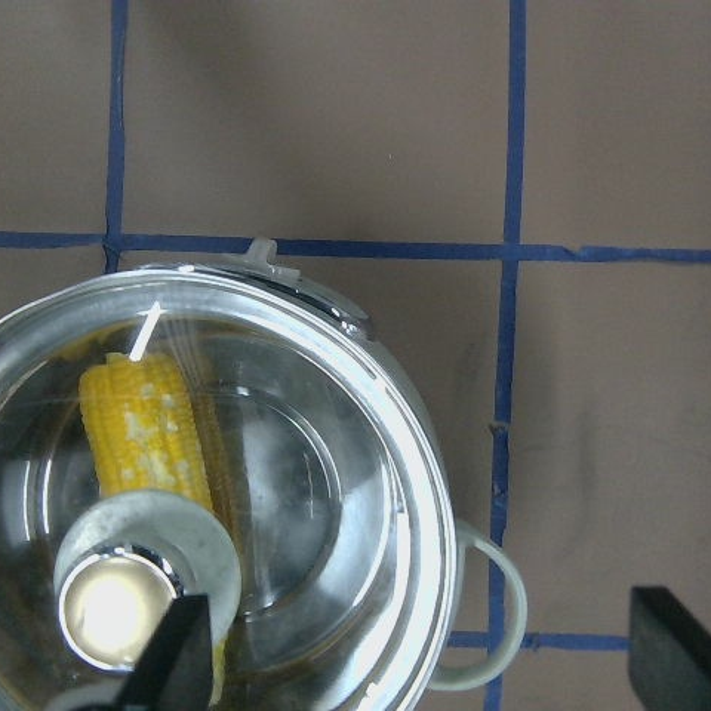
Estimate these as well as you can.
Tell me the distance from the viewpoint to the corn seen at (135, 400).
326 mm
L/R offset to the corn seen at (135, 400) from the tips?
left 121 mm
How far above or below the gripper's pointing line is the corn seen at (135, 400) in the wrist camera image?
up 18 mm
